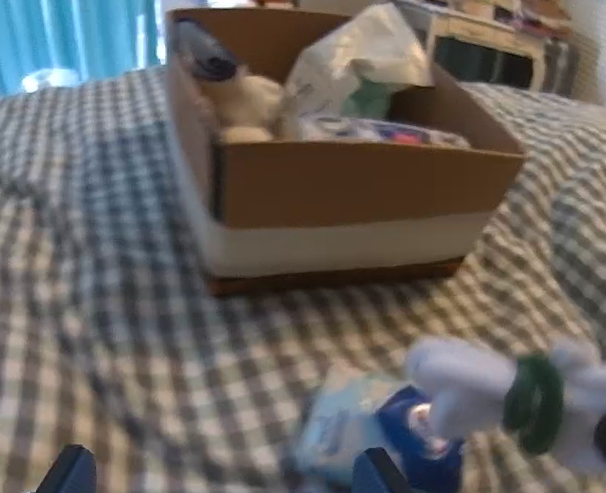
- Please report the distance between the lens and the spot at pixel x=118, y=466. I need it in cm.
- It's about 17.0 cm away.
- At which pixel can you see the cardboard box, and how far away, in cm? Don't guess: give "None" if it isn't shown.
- x=362, y=174, 21.5 cm
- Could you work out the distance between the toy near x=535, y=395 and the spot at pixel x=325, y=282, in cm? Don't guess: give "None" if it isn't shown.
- Approximately 15.8 cm.
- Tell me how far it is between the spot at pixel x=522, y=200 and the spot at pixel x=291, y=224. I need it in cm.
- 24.9 cm or so.
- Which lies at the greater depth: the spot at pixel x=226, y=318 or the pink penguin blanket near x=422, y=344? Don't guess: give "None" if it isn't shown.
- None
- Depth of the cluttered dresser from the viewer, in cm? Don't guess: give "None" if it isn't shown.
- The camera is 190.5 cm from the cluttered dresser.
